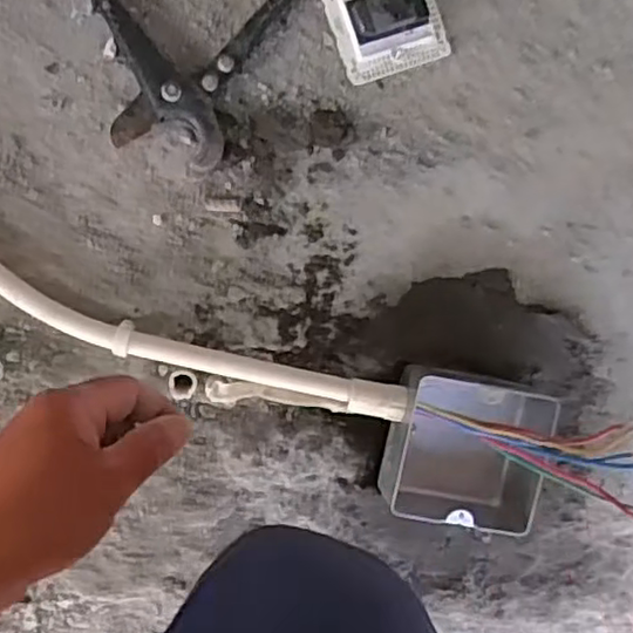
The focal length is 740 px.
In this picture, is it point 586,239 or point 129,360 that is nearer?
point 129,360

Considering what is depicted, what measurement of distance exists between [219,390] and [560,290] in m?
0.272

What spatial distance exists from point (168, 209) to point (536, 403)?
30.6 centimetres

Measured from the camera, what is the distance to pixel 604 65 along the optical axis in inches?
23.05

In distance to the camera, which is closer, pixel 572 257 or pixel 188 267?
pixel 188 267

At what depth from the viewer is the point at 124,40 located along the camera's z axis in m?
0.498

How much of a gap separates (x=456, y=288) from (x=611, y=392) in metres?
0.148

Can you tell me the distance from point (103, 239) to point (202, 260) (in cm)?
7.0

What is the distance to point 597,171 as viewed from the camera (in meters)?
0.583

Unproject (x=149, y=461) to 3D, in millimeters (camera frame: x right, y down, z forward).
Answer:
(-81, 70, 353)

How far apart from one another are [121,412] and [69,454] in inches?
1.72

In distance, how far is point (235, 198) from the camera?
52.9cm

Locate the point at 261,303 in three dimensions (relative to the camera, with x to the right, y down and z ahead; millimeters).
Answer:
(-40, -10, 535)

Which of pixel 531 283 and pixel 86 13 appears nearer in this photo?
pixel 86 13

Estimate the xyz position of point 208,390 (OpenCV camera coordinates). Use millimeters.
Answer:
(-78, 53, 525)

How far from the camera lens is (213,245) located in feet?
1.732

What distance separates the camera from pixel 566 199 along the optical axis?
0.579 m

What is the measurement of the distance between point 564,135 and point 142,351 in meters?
0.357

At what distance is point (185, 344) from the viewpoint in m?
0.522

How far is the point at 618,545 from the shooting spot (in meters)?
0.588

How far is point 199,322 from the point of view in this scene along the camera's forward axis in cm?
52.9
